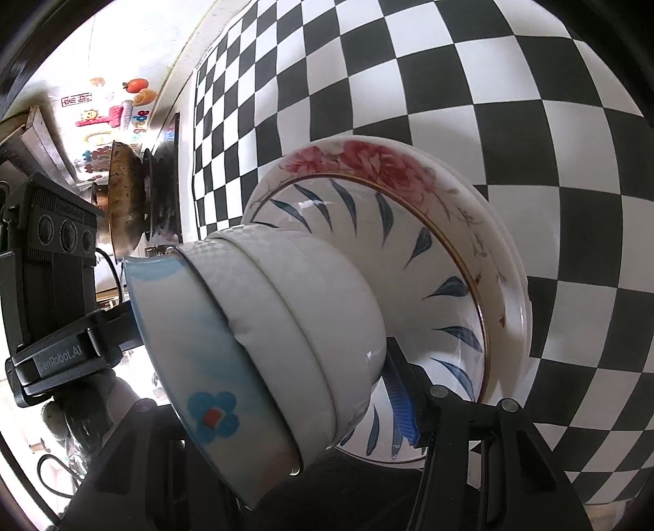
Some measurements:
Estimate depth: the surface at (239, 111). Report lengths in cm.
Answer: 20.2 cm
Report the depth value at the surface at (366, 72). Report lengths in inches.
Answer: 4.2 in
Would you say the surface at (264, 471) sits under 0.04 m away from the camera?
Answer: no
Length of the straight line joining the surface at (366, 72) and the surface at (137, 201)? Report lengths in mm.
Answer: 501 mm
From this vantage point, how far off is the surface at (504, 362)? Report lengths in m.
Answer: 0.087 m
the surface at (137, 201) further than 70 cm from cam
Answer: no
